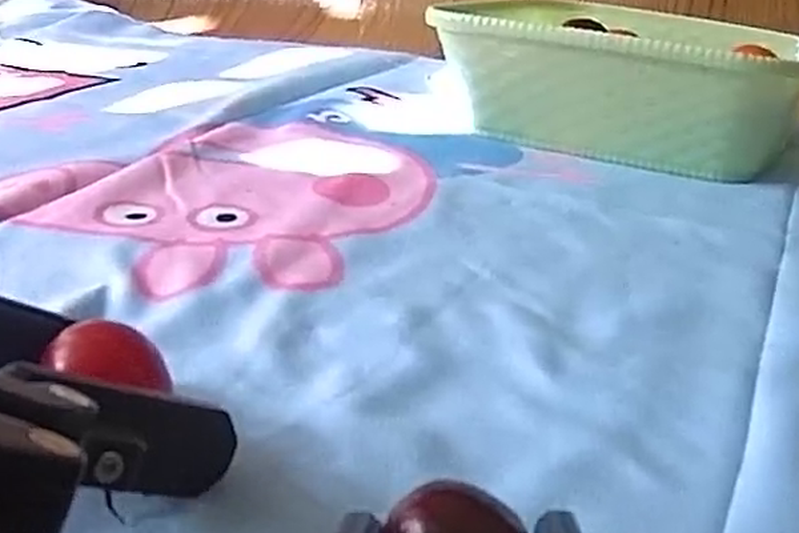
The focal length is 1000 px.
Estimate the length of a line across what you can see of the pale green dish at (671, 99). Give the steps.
Physical size: about 15.3 cm
Opposite edges: (444, 52), (798, 115)
Size in the image = sqrt((798 - 444)^2 + (115 - 52)^2) = 360 px
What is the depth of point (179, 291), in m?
0.267
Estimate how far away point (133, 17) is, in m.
0.709
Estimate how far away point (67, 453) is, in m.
0.115
